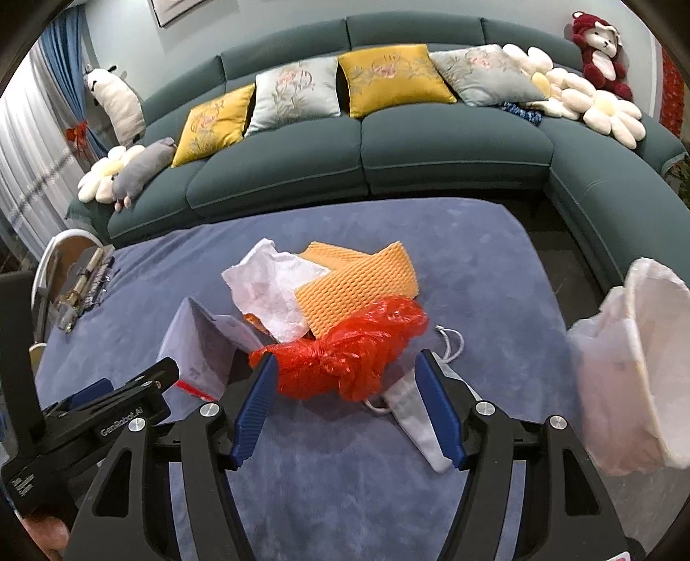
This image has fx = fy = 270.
Which sits further from the lens, the spot at pixel (407,340) or the spot at pixel (493,95)? Tell me briefly.
Answer:
the spot at pixel (493,95)
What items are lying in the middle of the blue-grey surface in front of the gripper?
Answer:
Orange textured sheets, white crumpled tissue, red plastic bag, white strapped item
Is the point at (414,414) less than 10 cm away from where the picture was taken? Return a boolean.
Answer:
false
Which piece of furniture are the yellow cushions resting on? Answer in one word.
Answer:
Sofa
Compute the norm of the vector from the point at (414,414) to the red plastic bag at (345,350). (Unit: centimeters) Tell me briefly.
Answer:
9.6 cm
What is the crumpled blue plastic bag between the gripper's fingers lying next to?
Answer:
The bag is red, not blue.
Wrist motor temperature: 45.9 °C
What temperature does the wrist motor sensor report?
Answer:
The wrist motor sensor reports 45.9 °C.
Find the distance between the red plastic bag at (345,350) and the camera. (Unit: centimeters) Tell me briefly.
Answer:
Roughly 19.7 cm from the viewpoint.
